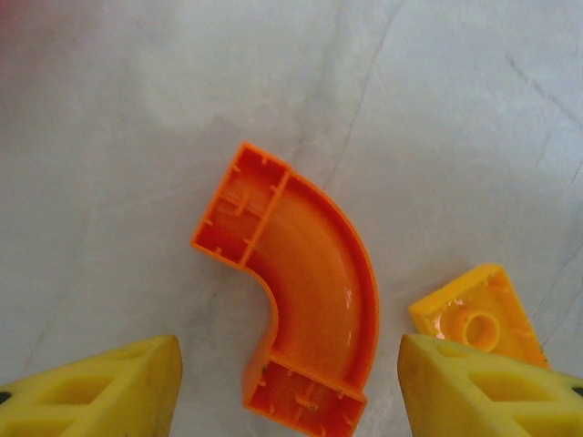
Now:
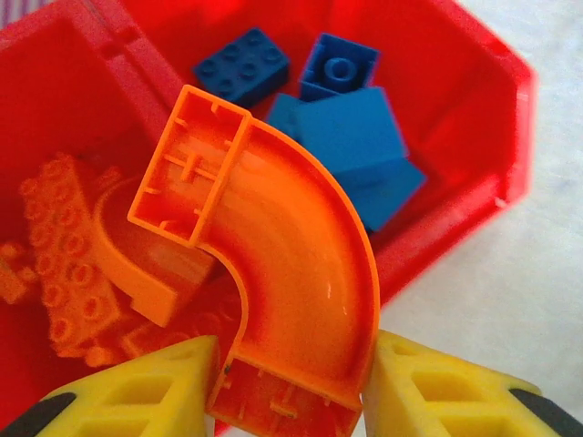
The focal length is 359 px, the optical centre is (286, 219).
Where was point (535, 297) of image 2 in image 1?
[188, 79]
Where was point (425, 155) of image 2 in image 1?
out of view
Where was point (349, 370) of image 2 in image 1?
moved
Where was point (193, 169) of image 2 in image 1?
moved
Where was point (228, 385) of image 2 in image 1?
moved
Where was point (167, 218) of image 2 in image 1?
moved
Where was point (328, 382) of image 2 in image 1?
moved
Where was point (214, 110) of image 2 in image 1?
moved
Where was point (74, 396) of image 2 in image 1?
on the gripper
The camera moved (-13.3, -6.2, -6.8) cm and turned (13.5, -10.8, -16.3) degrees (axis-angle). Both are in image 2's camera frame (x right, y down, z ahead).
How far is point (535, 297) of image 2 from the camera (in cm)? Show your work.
Same point in image 1: (188, 79)
Lens distortion: small
Corrected for the turn = (188, 79) rotated by (-13.5, 10.8, 16.3) degrees = (289, 161)
Disparity in x = 289 - 535 = -246 px
Pixels from centre = 289 - 286 = 3 px
Depth = (focal length * move right - pixels from centre * move ahead) / disparity = (359 * (-13.3) - 3 * (-6.8)) / (-246) = (-4774.7 - (-20.4)) / (-246) = -4754.3 / (-246) = 19.3 cm
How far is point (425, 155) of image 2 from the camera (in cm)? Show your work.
Same point in image 1: out of view, so can't triangulate
Estimated depth ≈ 20.1 cm
